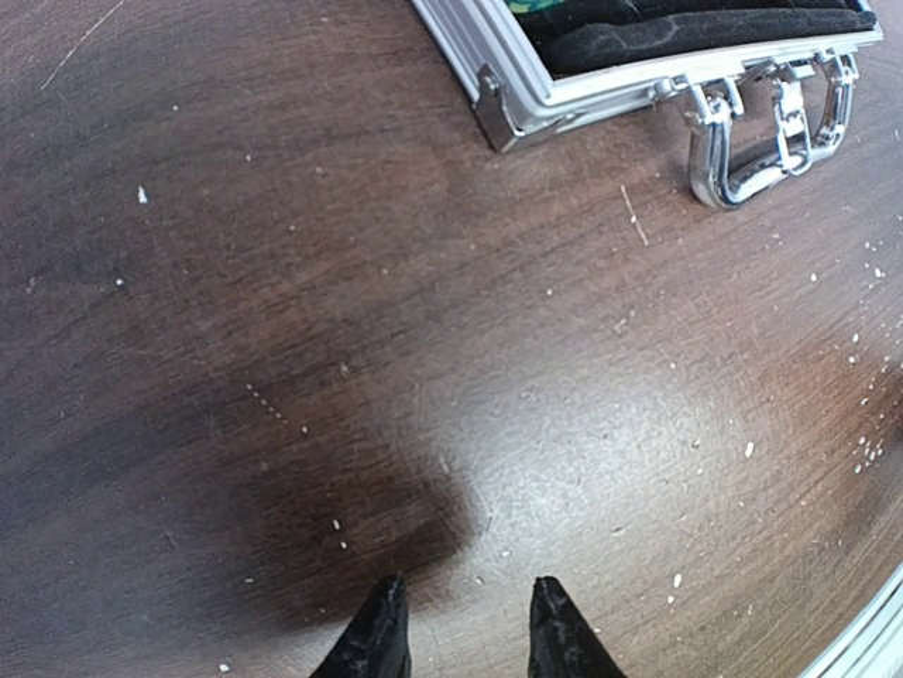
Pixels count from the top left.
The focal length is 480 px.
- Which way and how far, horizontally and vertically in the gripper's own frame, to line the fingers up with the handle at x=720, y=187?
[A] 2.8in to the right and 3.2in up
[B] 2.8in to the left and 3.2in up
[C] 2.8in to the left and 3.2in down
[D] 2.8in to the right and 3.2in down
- A
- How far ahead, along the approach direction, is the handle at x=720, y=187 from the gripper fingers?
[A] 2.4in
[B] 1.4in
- A
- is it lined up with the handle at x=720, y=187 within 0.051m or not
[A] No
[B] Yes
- A
